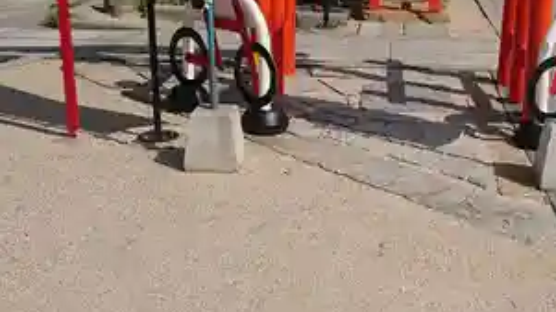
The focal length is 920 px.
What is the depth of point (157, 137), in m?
5.96
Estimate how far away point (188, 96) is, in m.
6.61
